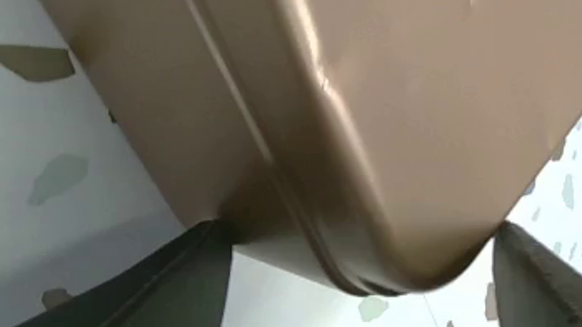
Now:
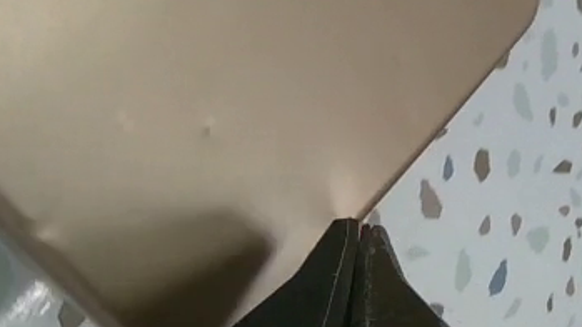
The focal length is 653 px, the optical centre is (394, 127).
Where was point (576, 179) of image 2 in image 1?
out of view
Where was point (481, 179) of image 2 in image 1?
hidden
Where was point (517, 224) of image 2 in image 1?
hidden
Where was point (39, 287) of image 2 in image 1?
out of view
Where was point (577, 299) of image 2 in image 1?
out of view
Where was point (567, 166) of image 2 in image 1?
out of view
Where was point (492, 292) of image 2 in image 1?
out of view
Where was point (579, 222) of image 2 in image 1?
out of view
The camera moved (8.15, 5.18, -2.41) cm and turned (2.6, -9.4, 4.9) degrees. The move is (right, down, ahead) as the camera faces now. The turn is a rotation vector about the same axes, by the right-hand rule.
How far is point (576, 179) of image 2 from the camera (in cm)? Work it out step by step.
Match in image 1: out of view, so can't triangulate
Depth ≈ 37.9 cm
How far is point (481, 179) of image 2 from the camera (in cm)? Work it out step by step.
Match in image 1: hidden, so can't triangulate
Depth ≈ 32.4 cm
